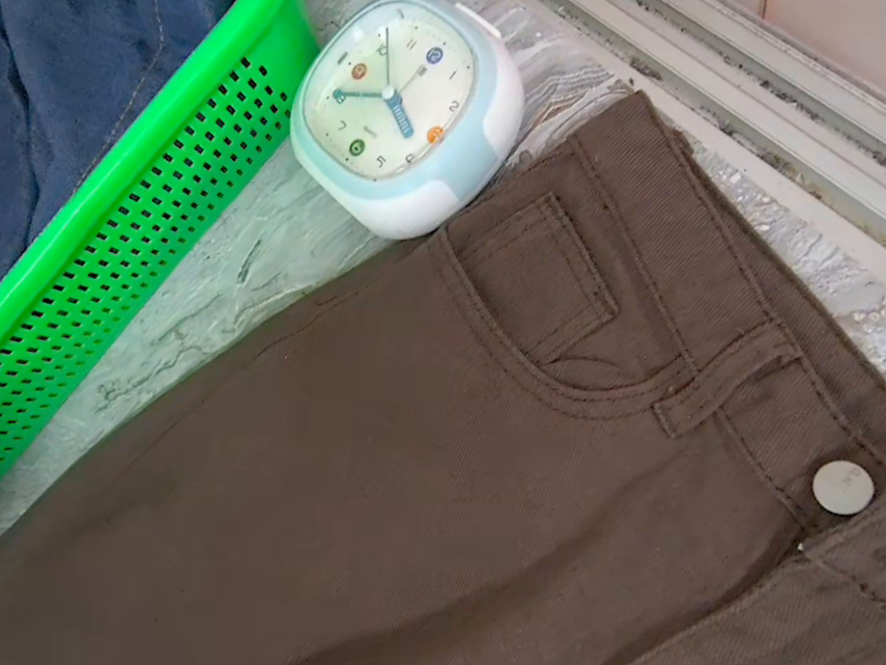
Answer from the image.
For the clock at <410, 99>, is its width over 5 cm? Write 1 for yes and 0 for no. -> 1
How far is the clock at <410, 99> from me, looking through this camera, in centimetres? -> About 31.0 cm.
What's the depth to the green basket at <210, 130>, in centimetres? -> About 31.0 cm.
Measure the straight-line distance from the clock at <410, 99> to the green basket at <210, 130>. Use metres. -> About 0.090 m.
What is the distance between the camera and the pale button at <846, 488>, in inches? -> About 8.9 in.
